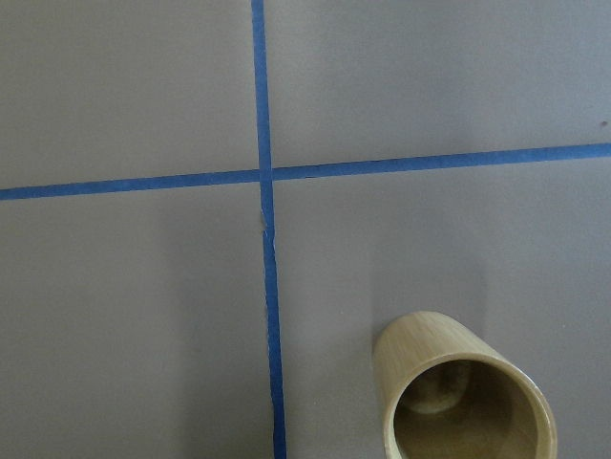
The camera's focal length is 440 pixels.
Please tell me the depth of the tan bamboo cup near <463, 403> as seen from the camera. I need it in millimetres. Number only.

329

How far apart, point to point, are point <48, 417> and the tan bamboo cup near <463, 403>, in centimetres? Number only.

33.9

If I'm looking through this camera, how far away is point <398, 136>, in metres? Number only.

0.349

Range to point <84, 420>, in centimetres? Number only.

36.8

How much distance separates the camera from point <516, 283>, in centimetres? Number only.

33.9

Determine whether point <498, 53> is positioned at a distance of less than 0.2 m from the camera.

No

